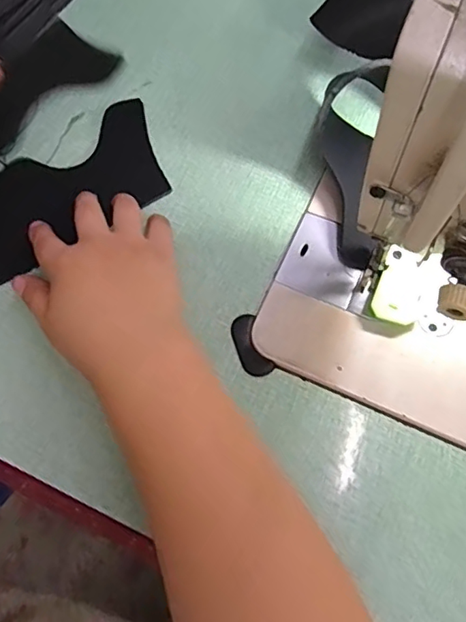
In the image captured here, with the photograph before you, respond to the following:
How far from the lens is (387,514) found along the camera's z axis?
0.33m

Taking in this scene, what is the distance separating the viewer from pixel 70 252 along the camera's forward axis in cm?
34.0

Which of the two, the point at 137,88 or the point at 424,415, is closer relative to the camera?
the point at 424,415

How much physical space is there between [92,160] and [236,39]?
183 mm

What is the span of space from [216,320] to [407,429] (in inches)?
5.52

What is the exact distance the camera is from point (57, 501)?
0.35m

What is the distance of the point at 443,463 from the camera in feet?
1.09

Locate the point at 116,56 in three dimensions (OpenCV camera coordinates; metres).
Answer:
(-0.092, -0.201, 0.399)

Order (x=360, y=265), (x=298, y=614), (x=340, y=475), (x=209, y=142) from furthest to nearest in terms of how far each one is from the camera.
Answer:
1. (x=209, y=142)
2. (x=360, y=265)
3. (x=340, y=475)
4. (x=298, y=614)

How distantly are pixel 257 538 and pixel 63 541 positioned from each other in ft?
1.05

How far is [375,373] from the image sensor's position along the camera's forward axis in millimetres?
352

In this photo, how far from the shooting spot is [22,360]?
36.8 cm

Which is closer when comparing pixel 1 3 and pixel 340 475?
pixel 340 475

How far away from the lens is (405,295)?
0.36m

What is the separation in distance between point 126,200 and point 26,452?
169 millimetres

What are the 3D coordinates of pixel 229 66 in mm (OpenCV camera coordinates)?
(-4, -224, 458)

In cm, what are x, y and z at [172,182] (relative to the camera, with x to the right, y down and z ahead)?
(-4.8, -10.2, 41.2)

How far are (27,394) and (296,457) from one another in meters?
0.17

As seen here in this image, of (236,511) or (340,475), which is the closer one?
(236,511)

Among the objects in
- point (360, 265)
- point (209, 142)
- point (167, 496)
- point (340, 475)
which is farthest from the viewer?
point (209, 142)

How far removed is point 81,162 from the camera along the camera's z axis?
42.6 centimetres

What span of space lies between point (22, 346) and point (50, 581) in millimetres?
244

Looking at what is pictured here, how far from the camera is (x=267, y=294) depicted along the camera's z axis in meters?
0.38
